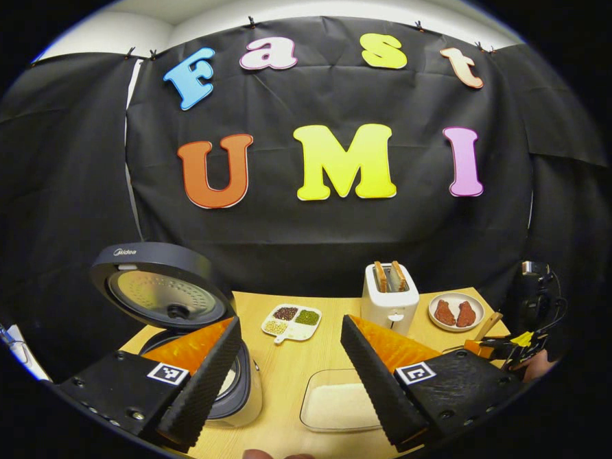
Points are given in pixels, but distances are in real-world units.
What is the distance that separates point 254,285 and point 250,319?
24.6 cm

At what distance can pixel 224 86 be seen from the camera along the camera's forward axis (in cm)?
63.0

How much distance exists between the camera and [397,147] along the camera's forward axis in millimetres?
645

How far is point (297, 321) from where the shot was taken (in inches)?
22.73

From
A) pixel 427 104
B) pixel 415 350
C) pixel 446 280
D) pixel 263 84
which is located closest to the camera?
pixel 415 350

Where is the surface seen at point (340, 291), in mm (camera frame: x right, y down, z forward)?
(135, 273, 806)

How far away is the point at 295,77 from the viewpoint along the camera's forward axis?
2.025 ft

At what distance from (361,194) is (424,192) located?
8.87 inches

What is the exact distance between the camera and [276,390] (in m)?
0.336

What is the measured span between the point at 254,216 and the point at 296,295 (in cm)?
38.4

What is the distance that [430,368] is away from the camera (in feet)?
0.205

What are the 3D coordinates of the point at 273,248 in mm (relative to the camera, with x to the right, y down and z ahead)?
(-118, 80, 785)

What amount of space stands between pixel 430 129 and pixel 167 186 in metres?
1.020

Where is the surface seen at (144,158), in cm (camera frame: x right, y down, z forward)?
(-67.8, -34.3, 68.9)

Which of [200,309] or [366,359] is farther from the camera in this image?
[200,309]

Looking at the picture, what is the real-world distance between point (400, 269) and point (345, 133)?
0.521m

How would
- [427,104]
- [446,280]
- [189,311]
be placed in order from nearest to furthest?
[189,311] → [427,104] → [446,280]

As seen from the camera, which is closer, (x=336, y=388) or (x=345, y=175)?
(x=336, y=388)

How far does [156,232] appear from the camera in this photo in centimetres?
80.7

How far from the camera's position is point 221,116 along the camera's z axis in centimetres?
67.6

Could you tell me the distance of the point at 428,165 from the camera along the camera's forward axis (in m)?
0.631

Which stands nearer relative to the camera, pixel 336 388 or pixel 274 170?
pixel 336 388

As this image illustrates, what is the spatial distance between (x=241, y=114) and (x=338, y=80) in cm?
38.6
